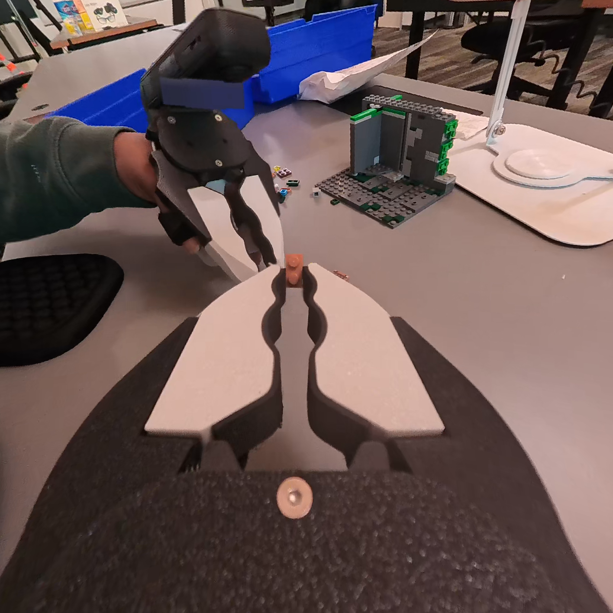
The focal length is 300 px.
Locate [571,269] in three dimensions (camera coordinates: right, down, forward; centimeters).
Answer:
(21.2, -3.2, 24.8)

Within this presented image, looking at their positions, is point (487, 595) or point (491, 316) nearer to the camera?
point (487, 595)

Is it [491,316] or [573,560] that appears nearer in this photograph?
[573,560]

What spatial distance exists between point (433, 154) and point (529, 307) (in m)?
0.183

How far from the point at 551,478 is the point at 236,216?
268 millimetres

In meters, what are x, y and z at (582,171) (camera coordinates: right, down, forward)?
(0.288, -0.143, 0.316)

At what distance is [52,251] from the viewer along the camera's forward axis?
35.3cm

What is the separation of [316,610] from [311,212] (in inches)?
13.16

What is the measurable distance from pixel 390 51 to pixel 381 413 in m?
4.748

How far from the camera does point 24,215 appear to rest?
257mm

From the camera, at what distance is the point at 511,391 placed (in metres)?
0.195

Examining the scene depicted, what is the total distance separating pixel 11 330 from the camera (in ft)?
0.818

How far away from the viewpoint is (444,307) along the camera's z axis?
0.239 metres

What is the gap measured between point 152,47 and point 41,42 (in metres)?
2.990

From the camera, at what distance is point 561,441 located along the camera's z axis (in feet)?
0.577

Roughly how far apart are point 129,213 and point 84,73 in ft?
2.754

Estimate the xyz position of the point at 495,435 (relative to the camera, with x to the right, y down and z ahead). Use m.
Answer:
(0.039, 0.026, 0.066)

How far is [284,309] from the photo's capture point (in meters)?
0.256

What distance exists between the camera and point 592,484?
16.3 cm

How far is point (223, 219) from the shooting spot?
0.723 feet
